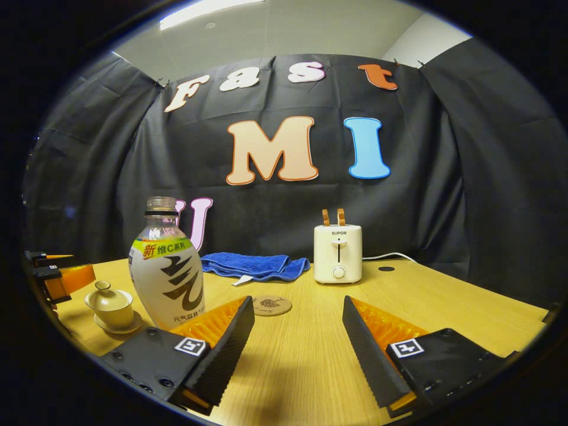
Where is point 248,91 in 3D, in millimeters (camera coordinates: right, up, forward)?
(-205, 721, 794)

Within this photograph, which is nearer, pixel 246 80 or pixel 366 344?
pixel 366 344

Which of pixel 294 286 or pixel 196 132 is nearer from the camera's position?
pixel 294 286

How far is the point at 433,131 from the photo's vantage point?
0.56 meters

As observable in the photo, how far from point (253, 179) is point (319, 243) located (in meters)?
0.44

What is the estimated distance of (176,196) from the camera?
83.9 centimetres

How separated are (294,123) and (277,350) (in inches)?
33.32

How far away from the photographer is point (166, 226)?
0.15 metres

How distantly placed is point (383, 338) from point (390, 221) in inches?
25.91

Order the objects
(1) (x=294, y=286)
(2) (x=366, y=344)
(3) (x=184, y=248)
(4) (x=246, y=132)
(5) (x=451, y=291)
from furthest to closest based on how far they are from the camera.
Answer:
(4) (x=246, y=132) → (1) (x=294, y=286) → (5) (x=451, y=291) → (3) (x=184, y=248) → (2) (x=366, y=344)

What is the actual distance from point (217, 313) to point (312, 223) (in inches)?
24.44

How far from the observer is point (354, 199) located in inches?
26.58

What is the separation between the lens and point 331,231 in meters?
0.45

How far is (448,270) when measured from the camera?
19.94 inches

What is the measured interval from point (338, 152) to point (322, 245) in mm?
448

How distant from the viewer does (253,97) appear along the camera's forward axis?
2.578 ft

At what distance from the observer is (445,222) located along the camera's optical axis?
1.823ft

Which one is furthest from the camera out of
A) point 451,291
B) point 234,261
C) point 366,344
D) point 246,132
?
point 246,132

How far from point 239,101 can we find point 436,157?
3.196 ft

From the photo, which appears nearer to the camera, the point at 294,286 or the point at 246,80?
the point at 294,286

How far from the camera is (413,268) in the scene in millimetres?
483

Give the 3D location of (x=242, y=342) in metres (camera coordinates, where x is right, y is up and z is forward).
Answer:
(-0.033, -0.105, 0.105)

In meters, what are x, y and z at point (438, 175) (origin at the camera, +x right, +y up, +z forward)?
(0.615, 0.180, 0.563)
